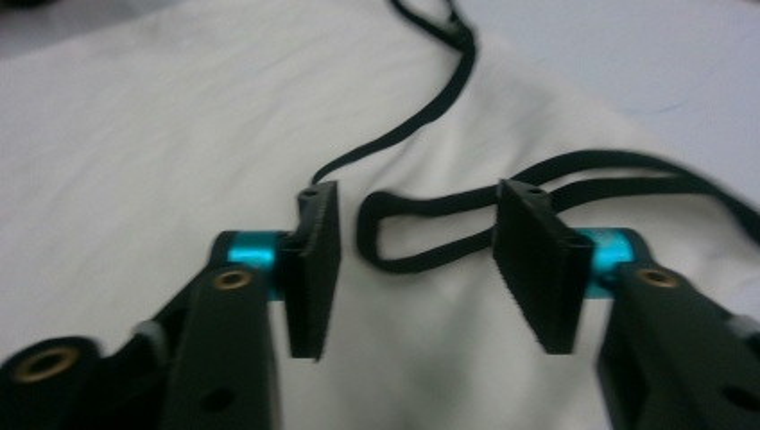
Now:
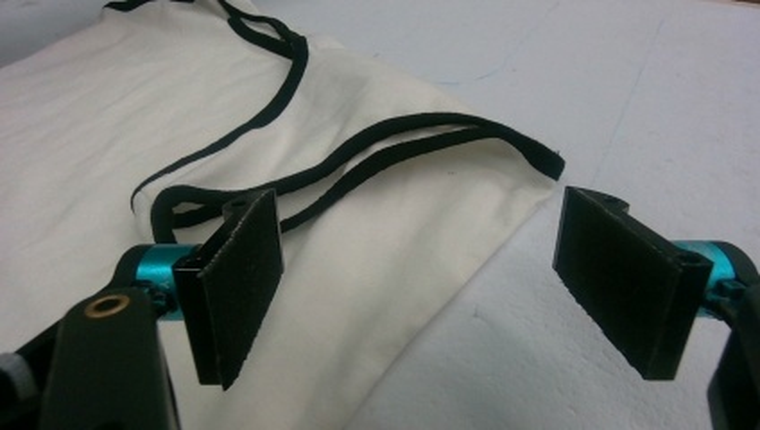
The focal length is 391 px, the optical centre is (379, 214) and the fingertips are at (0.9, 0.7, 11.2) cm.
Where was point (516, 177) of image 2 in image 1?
[719, 244]
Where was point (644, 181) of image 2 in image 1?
out of view
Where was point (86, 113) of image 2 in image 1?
[246, 71]
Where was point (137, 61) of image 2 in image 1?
[291, 22]
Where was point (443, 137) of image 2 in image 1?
[643, 181]
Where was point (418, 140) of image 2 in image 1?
[615, 179]
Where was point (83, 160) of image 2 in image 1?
[245, 122]
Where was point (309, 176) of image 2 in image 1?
[493, 195]
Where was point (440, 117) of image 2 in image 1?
[641, 158]
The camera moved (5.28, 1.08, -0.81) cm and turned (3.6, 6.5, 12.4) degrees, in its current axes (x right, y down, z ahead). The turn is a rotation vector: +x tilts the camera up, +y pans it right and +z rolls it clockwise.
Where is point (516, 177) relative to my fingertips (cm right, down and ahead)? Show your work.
In image 1: (719, 244)
Lens distortion: small
With the camera's turn undone = (719, 244) rotated by (-3.6, -6.5, -12.4) degrees = (649, 202)
Shift in x = 649 - 516 = 133 px
Pixels from centre = 649 - 379 = 270 px
Depth = (focal length × move right - pixels from centre × move ahead) / shift = (391 × 5.28 - 270 × (-0.81)) / 133 = (2064.48 - (-218.7)) / 133 = 2283.18 / 133 = 17.2 cm
Right of the camera = (x - centre x) × depth / focal length = (516 - 379) × 17.2 / 391 = 6.0 cm
Down from the camera = (y - centre y) × depth / focal length = (177 - 214) × 17.2 / 391 = -1.6 cm
Offset = (right, down, depth) - fingertips = (6.0, -1.6, 17.2) - (0.9, 0.7, 11.2) = (5.1, -2.3, 6.0) cm
Is that point where the fingertips would close? no
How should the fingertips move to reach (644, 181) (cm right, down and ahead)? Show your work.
In image 1: out of view, so can't triangulate
Estimated depth ≈ 16.4 cm
Right of the camera = (x - centre x) × depth / focal length = (644 - 379) × 16.4 / 391 = 11.1 cm
Down from the camera = (y - centre y) × depth / focal length = (181 - 214) × 16.4 / 391 = -1.4 cm
Offset = (right, down, depth) - fingertips = (11.1, -1.4, 16.4) - (0.9, 0.7, 11.2) = (10.2, -2.1, 5.2) cm
Is that point where the fingertips would close? no
